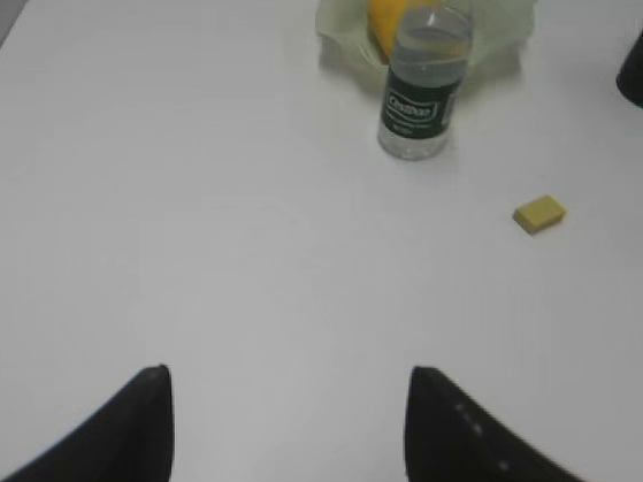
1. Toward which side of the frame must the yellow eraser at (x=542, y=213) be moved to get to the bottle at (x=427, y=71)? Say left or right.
left
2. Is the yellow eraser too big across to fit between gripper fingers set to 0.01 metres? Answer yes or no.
yes
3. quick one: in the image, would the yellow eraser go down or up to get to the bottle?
up
